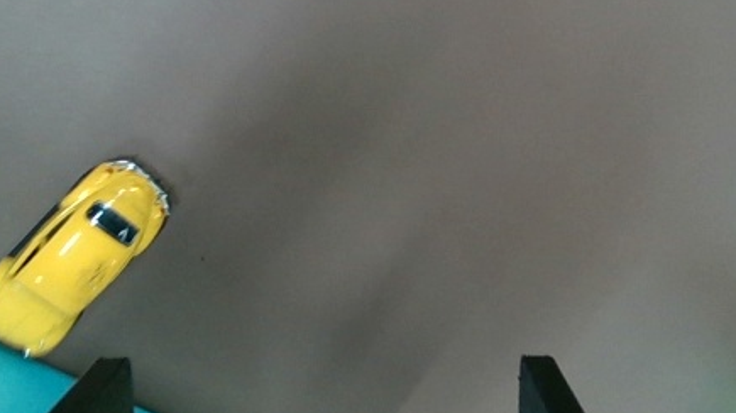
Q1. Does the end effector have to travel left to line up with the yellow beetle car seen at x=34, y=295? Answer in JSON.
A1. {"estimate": true}

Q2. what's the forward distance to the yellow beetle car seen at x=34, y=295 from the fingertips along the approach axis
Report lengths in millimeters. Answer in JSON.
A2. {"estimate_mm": 148}

